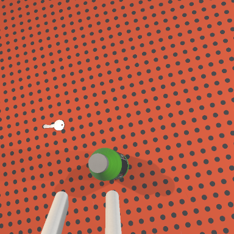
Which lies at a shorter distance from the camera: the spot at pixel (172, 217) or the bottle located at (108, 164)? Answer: bottle located at (108, 164)
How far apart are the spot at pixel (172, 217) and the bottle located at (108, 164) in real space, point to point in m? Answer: 0.198
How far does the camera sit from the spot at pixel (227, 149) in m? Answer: 0.523
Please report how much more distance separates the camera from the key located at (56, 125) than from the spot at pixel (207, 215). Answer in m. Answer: 0.089
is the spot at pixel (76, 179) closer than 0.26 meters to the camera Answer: No.
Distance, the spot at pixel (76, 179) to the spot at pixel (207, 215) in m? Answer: 0.271
